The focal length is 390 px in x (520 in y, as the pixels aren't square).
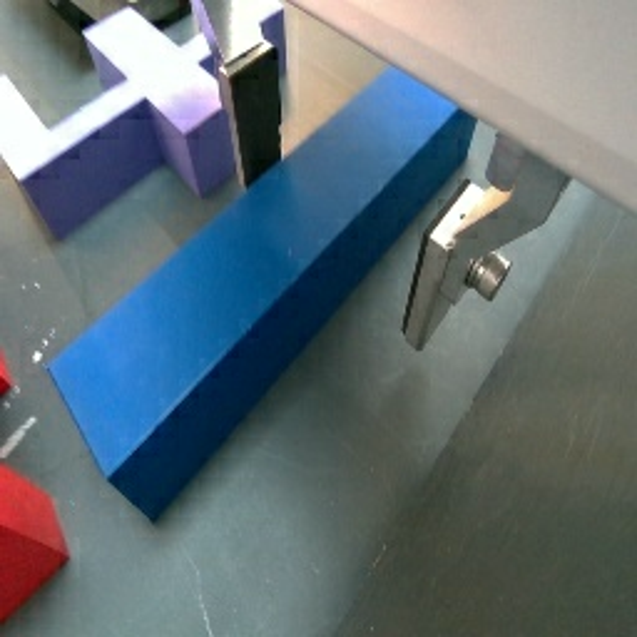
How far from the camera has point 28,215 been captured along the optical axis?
196 mm

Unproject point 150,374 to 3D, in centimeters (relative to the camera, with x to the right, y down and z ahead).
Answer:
(-4.8, 1.3, 11.5)

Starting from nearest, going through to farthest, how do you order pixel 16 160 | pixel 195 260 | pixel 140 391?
pixel 140 391
pixel 195 260
pixel 16 160

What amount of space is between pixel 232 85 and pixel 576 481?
14.4 centimetres

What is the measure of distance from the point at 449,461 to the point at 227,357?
7.5cm

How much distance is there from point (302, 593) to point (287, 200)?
0.10 m

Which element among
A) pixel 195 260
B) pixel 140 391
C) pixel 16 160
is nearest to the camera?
pixel 140 391

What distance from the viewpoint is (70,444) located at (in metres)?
0.14

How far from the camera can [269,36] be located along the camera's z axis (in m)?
0.23

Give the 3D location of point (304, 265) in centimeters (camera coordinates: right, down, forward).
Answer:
(-0.2, -1.4, 13.2)

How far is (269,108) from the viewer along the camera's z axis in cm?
16.0

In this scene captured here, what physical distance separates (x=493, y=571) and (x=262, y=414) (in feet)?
0.28

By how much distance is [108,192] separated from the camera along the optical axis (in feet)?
0.64

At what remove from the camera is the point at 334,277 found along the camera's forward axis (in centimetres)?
15.0

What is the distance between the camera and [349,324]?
165 mm

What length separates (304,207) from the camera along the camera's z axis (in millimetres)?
143

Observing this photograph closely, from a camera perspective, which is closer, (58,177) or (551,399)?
(551,399)

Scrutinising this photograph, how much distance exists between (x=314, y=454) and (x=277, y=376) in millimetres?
27

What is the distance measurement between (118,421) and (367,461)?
0.08m

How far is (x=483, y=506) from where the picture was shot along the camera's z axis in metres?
0.11

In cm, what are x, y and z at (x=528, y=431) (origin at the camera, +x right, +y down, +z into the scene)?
(6.4, 2.5, 11.4)

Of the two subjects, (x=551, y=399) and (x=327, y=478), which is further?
(x=327, y=478)

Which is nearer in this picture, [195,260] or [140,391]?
[140,391]
